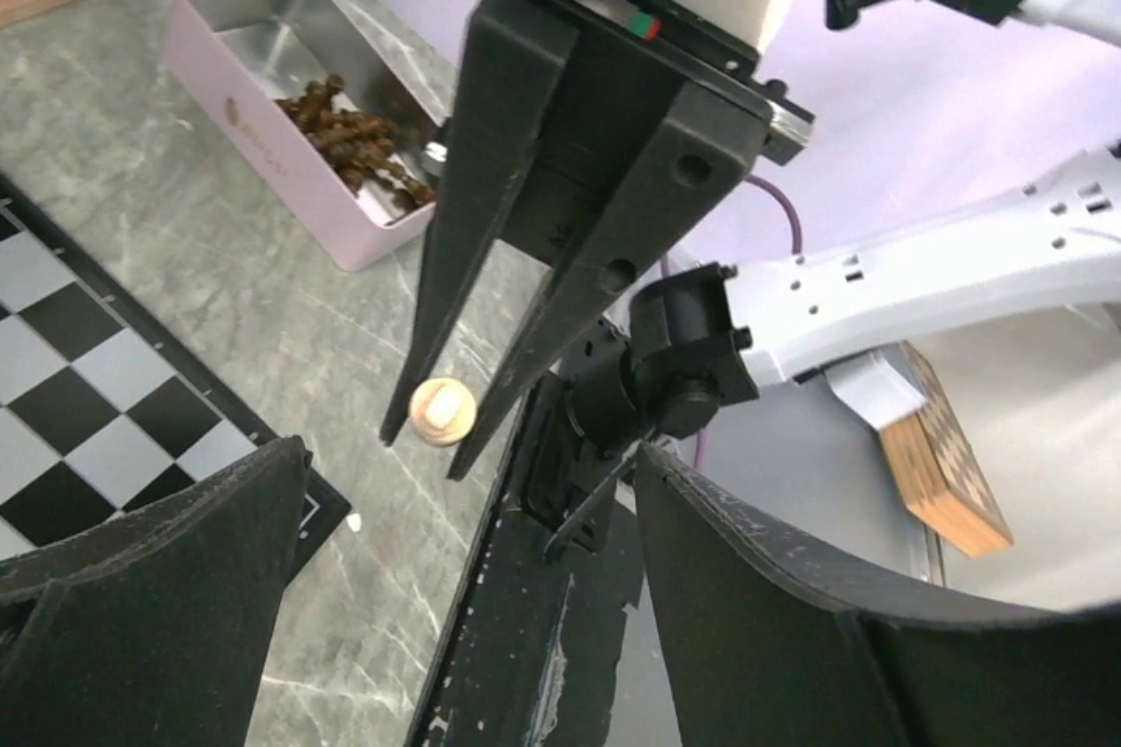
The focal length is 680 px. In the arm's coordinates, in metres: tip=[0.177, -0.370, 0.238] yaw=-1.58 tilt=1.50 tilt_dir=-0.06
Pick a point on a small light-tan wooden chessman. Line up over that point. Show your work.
Small light-tan wooden chessman: pixel (441, 411)
Where the gripper would land: (208, 641)
Gap right in the picture ≈ -0.004 m
Gap up in the picture ≈ 0.013 m
Picture right, in the arm's axes = (cos(yaw), sin(yaw)) = (cos(-1.58), sin(-1.58)) = (-0.009, -1.000)
Picture up, in the arm's axes = (-sin(yaw), cos(yaw)) = (1.000, -0.009)
Move = gap right × picture right + gap up × picture up = -0.004 × (-0.009, -1.000) + 0.013 × (1.000, -0.009) = (0.013, 0.004) m
New position = tip + move = (0.177, -0.370) + (0.013, 0.004) = (0.190, -0.366) m
Length of the move = √(0.013² + 0.004²) = 0.014 m
Lined up already (within 0.02 m)? 0.014 < 0.02, so yes
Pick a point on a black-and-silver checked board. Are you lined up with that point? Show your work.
Black-and-silver checked board: pixel (38, 416)
Where the gripper would land: (208, 641)
Gap right in the picture ≈ -0.096 m
Gap up in the picture ≈ 0.075 m
Picture right, in the arm's axes = (cos(yaw), sin(yaw)) = (cos(-1.58), sin(-1.58)) = (-0.009, -1.000)
Picture up, in the arm's axes = (-sin(yaw), cos(yaw)) = (1.000, -0.009)
Move = gap right × picture right + gap up × picture up = -0.096 × (-0.009, -1.000) + 0.075 × (1.000, -0.009) = (0.076, 0.095) m
New position = tip + move = (0.177, -0.370) + (0.076, 0.095) = (0.253, -0.275) m
Length of the move = √(0.076² + 0.095²) = 0.122 m
Lined up (within 0.02 m)? 0.122 ≥ 0.02, so no
